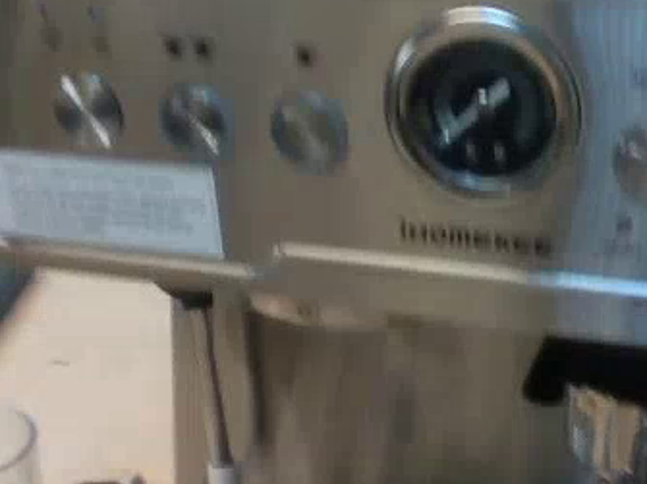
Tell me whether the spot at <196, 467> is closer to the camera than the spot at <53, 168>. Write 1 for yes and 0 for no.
0
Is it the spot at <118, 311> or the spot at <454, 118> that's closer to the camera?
The spot at <454, 118>
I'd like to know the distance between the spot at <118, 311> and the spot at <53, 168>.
Roughly 0.484 m
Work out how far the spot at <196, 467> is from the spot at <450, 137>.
Roughly 0.266 m
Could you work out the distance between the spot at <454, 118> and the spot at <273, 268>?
Roughly 0.067 m
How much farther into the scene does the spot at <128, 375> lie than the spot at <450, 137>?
Roughly 0.442 m
